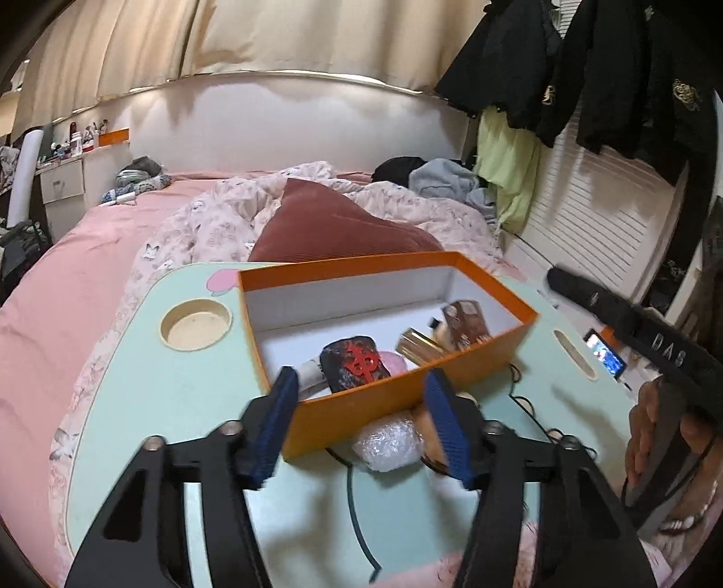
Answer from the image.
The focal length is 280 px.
I'd like the distance from the camera to the spot at (404, 193). Measure in millimetres. 1048 millimetres
how much deeper in the frame is the spot at (406, 281) than the spot at (278, 288)
Measure in millimetres. 64 millimetres
In this photo, does the spot at (184, 98) lie less than 550 millimetres from the point the shot was taken from? no
Estimate the camera's range to the spot at (296, 209). Measure in millimetres. 427 millimetres
Checking: how far is the spot at (330, 455) from my camera right now, in millimetres? 165 millimetres
Camera-to-spot at (545, 108) range, in millimetres? 531 millimetres
